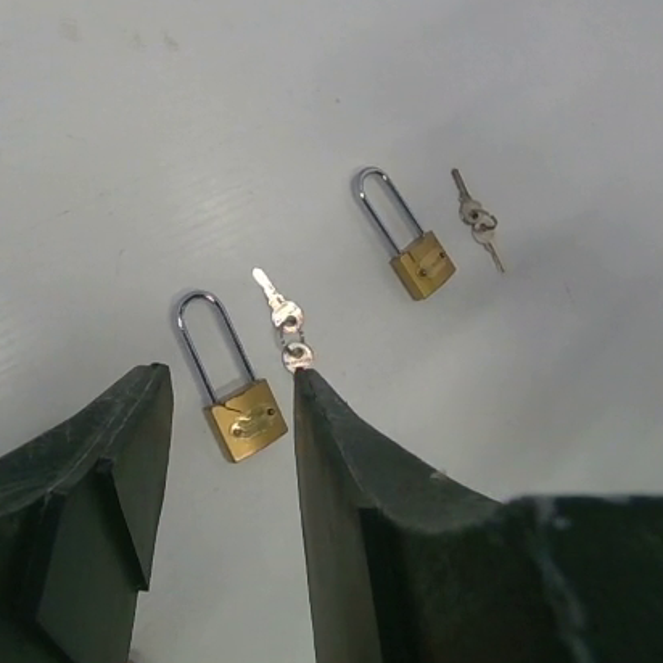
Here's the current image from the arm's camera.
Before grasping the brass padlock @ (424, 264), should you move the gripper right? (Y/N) Y.
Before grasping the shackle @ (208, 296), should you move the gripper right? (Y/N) N.
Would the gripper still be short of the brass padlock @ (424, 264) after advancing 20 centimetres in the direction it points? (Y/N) N.
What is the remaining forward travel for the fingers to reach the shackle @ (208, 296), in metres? 0.099 metres ahead.
